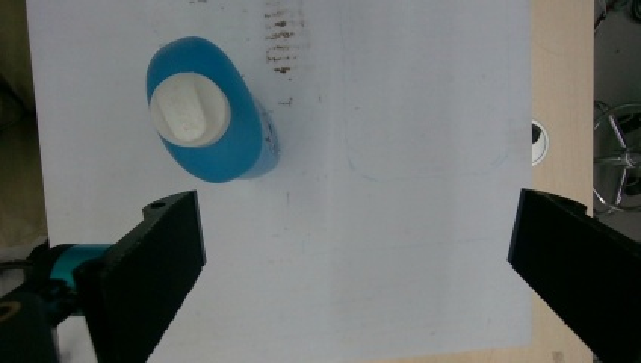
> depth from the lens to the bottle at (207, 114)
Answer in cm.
Around 13.9 cm.
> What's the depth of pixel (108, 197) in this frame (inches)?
Around 12.7 in.
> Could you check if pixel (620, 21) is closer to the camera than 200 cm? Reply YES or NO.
YES
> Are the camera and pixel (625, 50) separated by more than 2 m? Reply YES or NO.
NO
